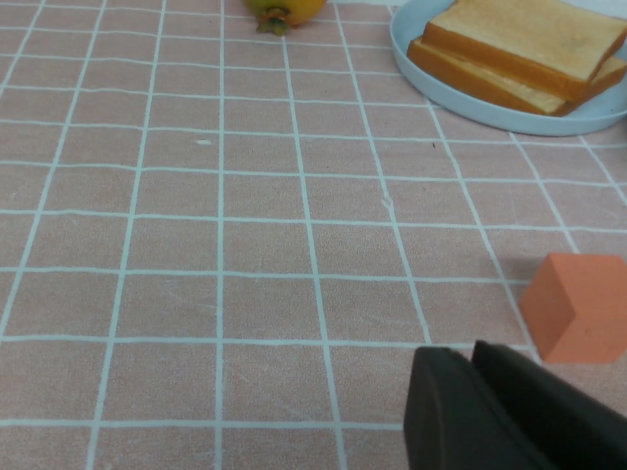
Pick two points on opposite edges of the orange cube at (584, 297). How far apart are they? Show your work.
True span ≈ 4.8 cm
Edges: (584, 254), (584, 363)
Span in the image = 363 − 254 = 109 px
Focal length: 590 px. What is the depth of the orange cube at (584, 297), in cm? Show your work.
Depth = focal length × true span ÷ span in the image = 590 × 4.8 ÷ 109 = 26.0 cm
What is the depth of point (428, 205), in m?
0.33
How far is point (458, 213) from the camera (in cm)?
32.9
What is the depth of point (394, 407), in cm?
24.0
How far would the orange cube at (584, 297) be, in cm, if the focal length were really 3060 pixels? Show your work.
Depth = focal length × true span ÷ span in the image = 3060 × 4.8 ÷ 109 = 134.8 cm
